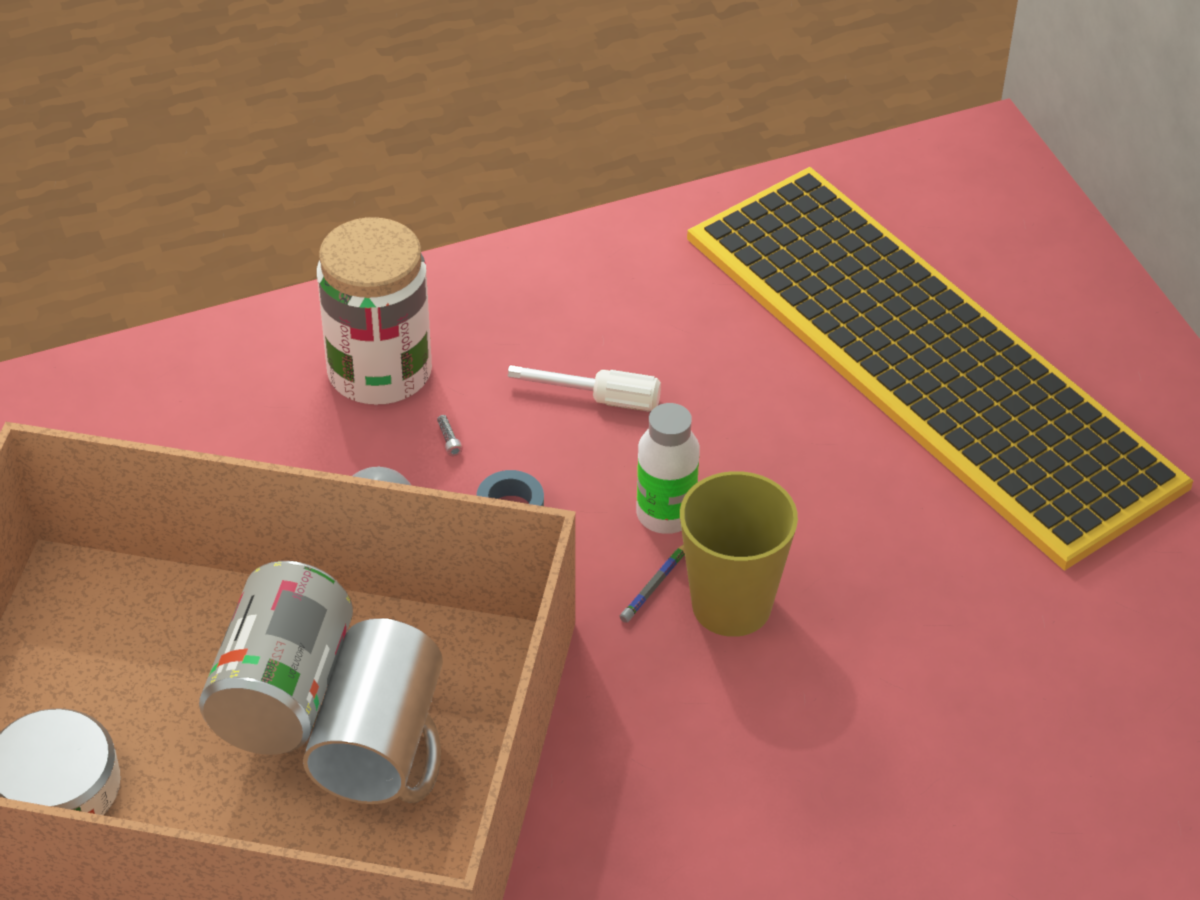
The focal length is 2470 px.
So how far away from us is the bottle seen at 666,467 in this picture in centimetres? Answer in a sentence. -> Relative to the camera, the bottle seen at 666,467 sits at a depth of 174 centimeters.
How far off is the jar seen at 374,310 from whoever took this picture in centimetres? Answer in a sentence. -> The camera sees the jar seen at 374,310 at a depth of 179 centimeters.
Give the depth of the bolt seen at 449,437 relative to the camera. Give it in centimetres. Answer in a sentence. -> The distance between the lens and the bolt seen at 449,437 is 184 centimeters.
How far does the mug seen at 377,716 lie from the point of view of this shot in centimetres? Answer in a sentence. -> The z-distance from the camera to the mug seen at 377,716 is 156 centimeters.
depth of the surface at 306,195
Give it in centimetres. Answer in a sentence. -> From where the picture was taken, the surface at 306,195 is about 318 centimeters away.
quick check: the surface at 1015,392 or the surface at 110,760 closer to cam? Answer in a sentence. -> The surface at 1015,392 and the surface at 110,760 differ in depth, and the closer of them is the surface at 110,760.
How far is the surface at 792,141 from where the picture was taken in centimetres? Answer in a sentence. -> The photo places the surface at 792,141 at a depth of 326 centimeters.
